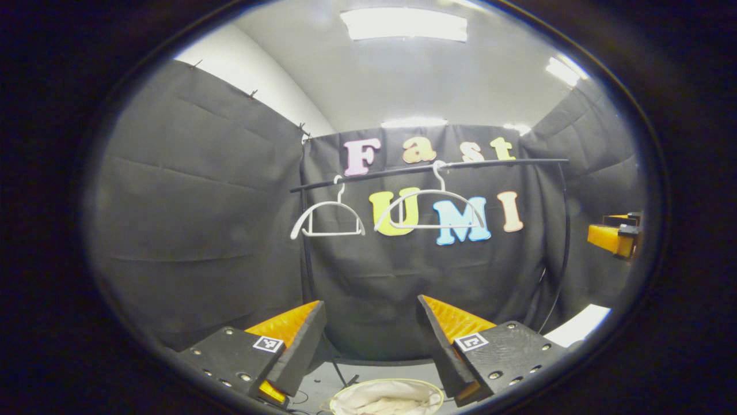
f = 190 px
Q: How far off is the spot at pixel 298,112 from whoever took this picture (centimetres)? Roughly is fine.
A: Depth: 201 centimetres.
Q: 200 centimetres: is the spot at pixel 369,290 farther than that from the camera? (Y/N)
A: N.
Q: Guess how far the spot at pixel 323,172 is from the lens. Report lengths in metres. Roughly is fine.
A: Roughly 1.31 metres from the viewpoint.
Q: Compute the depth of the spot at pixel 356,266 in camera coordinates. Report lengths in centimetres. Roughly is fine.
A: I'd say 107 centimetres.
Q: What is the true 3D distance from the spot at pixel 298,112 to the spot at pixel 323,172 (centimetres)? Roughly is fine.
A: Looks like 149 centimetres.
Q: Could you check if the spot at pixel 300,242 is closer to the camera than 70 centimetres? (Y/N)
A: N.
